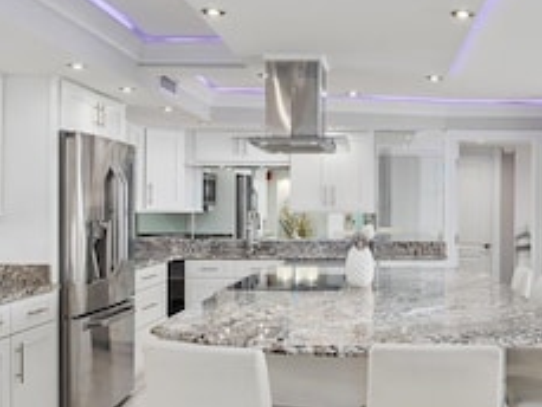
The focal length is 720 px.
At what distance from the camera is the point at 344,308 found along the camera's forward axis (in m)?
3.02

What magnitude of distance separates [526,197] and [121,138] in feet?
19.4

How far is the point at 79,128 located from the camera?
490 cm

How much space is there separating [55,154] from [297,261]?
2.97m

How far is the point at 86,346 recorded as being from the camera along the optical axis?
464 cm

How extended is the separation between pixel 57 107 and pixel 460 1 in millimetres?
2630

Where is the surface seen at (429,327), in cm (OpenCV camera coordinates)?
(58, 45, 253)

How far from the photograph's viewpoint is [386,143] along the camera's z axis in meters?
7.09

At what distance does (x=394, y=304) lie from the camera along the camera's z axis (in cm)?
315

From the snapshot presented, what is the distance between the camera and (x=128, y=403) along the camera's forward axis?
5.34 metres

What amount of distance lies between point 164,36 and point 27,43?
4.44 feet

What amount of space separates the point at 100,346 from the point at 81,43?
193 cm

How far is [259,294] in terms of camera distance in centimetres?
356

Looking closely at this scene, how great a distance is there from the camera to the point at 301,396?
280 centimetres

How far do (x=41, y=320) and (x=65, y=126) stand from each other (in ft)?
3.95

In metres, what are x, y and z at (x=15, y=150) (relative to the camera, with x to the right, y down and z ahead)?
(-1.48, -0.31, 4.55)

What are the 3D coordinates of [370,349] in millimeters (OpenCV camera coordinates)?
(311, 446, 2180)

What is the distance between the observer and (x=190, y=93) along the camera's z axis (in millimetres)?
6229
